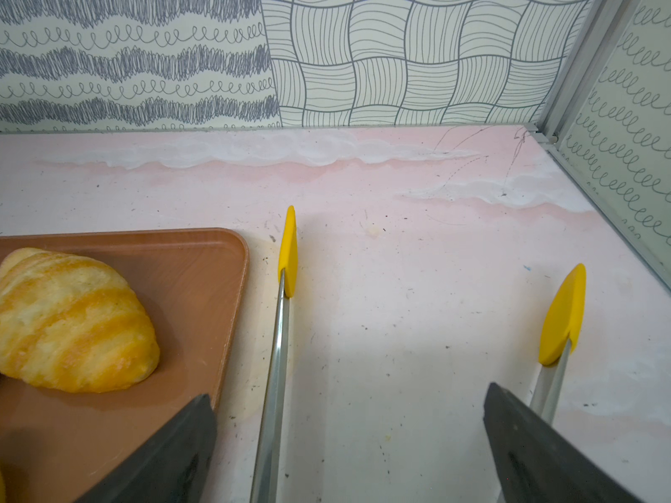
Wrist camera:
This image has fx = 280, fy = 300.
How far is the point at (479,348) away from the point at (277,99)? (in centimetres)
36.3 centimetres

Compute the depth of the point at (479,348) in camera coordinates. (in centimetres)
18.3 centimetres

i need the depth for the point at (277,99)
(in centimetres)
38.2 centimetres

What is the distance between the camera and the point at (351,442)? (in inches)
6.1 inches

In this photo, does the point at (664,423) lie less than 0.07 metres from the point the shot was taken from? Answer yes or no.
no

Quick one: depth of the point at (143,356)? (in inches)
6.5 inches

